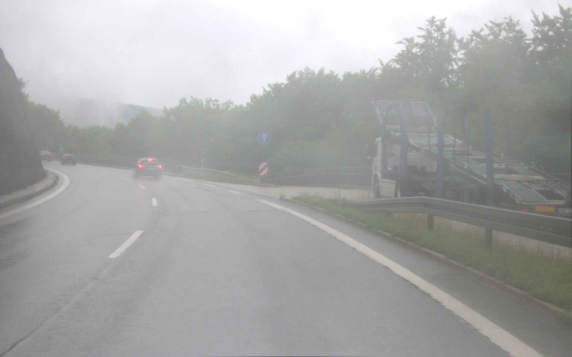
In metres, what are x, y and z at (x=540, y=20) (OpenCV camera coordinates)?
(16.91, -10.11, 67.21)

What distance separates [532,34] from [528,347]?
201ft

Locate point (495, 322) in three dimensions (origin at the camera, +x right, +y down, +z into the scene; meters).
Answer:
(1.98, 1.37, 9.55)

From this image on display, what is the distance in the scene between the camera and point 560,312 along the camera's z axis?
977 centimetres

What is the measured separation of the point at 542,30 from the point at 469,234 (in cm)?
5280

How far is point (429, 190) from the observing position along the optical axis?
38283 millimetres

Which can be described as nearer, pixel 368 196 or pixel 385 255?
pixel 385 255

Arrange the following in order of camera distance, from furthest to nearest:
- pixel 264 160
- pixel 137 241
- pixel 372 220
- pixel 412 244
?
pixel 264 160 > pixel 372 220 > pixel 137 241 > pixel 412 244

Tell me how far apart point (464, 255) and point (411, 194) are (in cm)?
2474

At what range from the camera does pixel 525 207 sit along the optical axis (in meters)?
26.7

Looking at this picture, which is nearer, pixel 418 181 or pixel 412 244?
pixel 412 244

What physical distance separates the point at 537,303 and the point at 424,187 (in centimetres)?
2776

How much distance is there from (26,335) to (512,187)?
67.8 feet

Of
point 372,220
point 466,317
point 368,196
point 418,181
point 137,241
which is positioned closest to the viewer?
point 466,317

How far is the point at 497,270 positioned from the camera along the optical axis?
1243cm

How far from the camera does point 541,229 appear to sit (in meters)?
26.4

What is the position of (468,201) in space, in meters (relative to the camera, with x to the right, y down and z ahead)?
(5.73, 0.83, 31.73)

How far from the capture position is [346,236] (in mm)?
20185

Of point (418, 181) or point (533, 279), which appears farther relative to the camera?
point (418, 181)

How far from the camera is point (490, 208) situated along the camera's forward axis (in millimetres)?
29214

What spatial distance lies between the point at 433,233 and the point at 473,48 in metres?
59.0

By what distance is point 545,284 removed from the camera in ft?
35.4

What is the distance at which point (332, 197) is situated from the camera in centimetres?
3325
